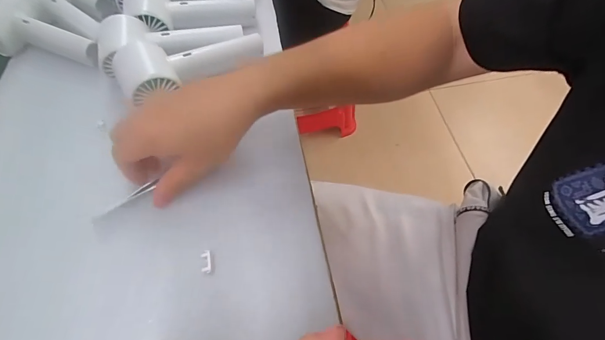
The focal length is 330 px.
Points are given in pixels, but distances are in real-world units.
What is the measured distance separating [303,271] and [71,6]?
418 mm

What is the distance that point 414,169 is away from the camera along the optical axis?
3.755 ft

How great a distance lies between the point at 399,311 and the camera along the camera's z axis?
426 mm

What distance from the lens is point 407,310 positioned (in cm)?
42.5

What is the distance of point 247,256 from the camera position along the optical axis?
284 millimetres

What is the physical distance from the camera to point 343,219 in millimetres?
492

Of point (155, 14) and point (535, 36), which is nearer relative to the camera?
point (535, 36)

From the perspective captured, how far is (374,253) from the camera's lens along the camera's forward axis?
1.530ft

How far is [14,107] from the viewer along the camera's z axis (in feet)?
1.27

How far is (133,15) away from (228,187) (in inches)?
8.86

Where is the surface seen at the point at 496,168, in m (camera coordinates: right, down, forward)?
(0.650, -0.005, 1.101)

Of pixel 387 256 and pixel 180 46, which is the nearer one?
pixel 180 46

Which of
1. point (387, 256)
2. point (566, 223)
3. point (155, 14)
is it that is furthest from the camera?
point (387, 256)

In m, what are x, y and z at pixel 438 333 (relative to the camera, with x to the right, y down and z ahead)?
(0.167, 0.200, 0.402)

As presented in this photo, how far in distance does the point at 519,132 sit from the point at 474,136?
13.4 centimetres

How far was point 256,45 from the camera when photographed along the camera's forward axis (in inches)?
14.79

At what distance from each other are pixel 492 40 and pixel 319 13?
1.892ft

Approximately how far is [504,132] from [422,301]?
86.4 cm

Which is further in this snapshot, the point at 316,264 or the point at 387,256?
the point at 387,256

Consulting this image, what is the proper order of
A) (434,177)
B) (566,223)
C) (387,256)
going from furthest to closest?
(434,177) > (387,256) > (566,223)

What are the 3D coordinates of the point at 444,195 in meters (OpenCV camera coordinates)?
(0.497, 0.088, 1.147)

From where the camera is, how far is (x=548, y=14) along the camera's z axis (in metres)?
0.24

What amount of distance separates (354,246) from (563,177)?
28.0 cm
